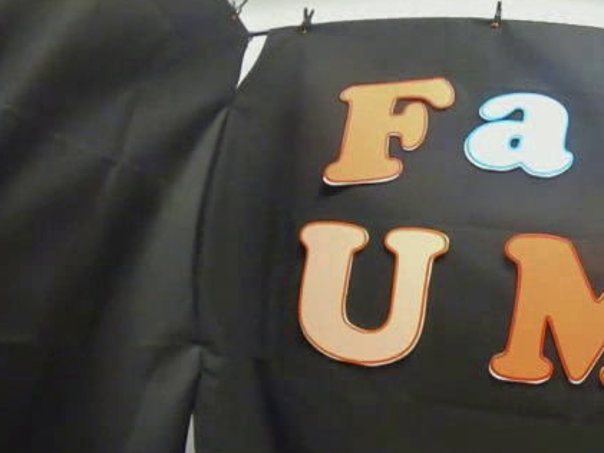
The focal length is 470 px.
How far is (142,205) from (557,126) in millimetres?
908

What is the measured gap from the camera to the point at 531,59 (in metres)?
0.91

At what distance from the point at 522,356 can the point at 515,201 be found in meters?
0.35

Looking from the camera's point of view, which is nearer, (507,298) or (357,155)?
(507,298)

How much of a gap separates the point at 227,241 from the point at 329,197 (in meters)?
0.26

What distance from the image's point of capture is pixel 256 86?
1201 millimetres

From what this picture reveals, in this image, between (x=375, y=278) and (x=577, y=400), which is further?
(x=375, y=278)

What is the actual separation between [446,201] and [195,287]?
59.9 cm

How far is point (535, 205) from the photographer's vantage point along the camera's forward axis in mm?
820

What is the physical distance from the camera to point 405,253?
0.91 m

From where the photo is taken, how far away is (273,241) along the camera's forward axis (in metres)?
1.06

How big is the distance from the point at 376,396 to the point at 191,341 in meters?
0.43

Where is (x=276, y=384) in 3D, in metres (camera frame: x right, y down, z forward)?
(-0.078, 0.382, 0.968)

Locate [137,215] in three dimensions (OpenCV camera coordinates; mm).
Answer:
(-369, -36, 962)

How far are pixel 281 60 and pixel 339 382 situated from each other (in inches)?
36.28

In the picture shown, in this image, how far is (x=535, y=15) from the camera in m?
1.03

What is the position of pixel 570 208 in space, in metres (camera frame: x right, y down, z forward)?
(0.516, -0.051, 0.785)

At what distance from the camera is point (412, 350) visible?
2.799 ft

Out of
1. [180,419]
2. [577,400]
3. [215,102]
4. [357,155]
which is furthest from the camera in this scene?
[215,102]

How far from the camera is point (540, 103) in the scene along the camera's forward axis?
87.1 cm

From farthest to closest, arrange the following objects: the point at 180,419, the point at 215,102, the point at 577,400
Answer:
1. the point at 215,102
2. the point at 180,419
3. the point at 577,400

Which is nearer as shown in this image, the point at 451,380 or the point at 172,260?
the point at 451,380

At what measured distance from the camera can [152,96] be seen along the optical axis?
987 millimetres
